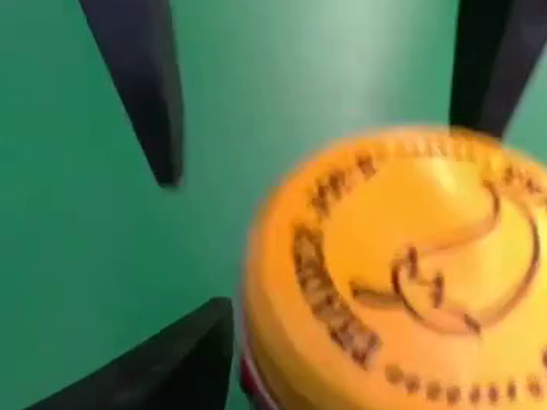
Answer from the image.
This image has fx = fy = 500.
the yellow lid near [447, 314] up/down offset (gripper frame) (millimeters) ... 27 up
